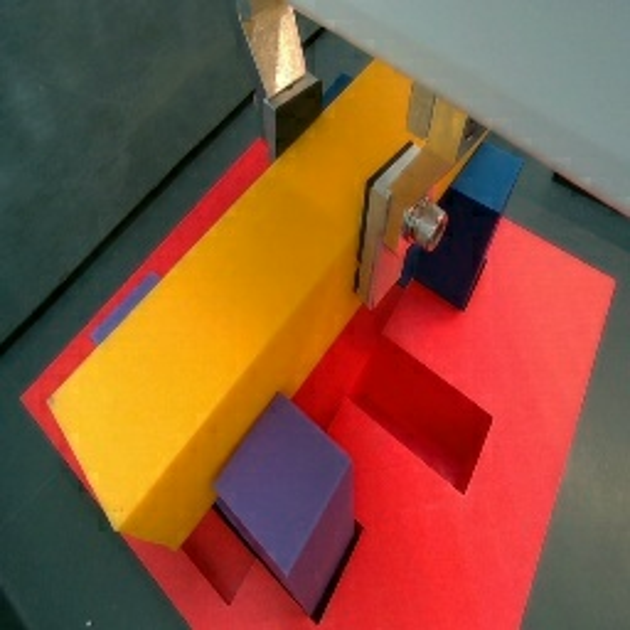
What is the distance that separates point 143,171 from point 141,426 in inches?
10.79

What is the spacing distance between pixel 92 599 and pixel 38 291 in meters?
0.17

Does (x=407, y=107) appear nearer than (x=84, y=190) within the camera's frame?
Yes

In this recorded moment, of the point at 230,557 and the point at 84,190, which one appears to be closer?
the point at 230,557

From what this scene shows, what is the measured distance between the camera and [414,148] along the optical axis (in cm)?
11.5

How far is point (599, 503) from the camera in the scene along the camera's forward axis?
8.42 inches

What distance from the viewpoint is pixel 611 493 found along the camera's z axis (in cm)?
21.6

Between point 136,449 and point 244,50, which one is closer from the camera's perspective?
point 136,449

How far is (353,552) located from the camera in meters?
0.16

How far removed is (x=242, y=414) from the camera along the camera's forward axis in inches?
4.31

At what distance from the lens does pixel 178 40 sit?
33.7cm

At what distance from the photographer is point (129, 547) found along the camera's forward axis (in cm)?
21.3

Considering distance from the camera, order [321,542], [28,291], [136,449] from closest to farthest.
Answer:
1. [136,449]
2. [321,542]
3. [28,291]

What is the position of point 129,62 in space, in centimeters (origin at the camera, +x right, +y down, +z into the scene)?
(-14.7, -15.7, 31.4)

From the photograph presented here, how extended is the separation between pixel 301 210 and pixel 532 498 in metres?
0.14

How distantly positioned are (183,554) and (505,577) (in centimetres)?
13.3

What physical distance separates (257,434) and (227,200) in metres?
0.16

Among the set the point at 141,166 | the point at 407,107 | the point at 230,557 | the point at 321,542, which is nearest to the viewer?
the point at 321,542

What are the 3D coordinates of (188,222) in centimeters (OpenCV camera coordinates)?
(-7.5, -4.5, 24.3)

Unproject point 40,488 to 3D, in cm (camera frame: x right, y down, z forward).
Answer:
(-16.1, 7.7, 23.0)

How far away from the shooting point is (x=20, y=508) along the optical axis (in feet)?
0.74

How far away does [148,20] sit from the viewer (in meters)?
0.32

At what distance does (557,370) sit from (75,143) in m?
0.34
